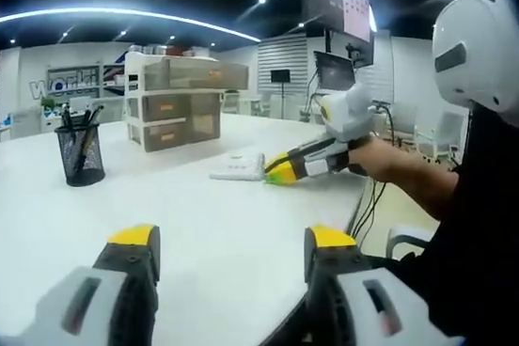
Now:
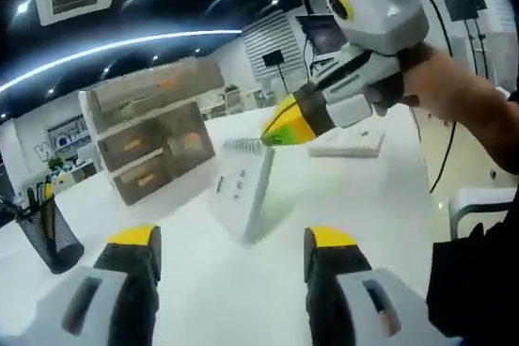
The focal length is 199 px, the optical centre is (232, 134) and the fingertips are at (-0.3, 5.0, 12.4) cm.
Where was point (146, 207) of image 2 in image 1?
[162, 157]
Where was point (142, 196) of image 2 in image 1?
[160, 149]
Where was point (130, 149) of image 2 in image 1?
[163, 110]
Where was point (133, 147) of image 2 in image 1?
[167, 109]
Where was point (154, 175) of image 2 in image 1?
[174, 135]
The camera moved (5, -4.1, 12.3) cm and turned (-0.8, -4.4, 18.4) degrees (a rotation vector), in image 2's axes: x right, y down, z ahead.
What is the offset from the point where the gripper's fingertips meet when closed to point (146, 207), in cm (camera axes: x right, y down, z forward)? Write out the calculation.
Same point in image 1: (162, 157)
Lens distortion: too large to triangulate
Depth ≈ 30.6 cm
Right of the camera ≈ -15.0 cm
Down from the camera ≈ 12.7 cm
From the fingertips = (right, down, depth) − fingertips = (-15.0, 12.7, 30.6) − (-0.3, 5.0, 12.4) = (-14.7, 7.7, 18.2) cm
Would the fingertips close on that exact spot? no
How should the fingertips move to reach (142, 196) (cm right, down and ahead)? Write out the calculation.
Same point in image 1: (160, 149)
Lens distortion: too large to triangulate
Depth ≈ 32.7 cm
Right of the camera ≈ -16.6 cm
Down from the camera ≈ 11.6 cm
From the fingertips = (right, down, depth) − fingertips = (-16.6, 11.6, 32.7) − (-0.3, 5.0, 12.4) = (-16.3, 6.6, 20.3) cm
Would the fingertips close on that exact spot? no
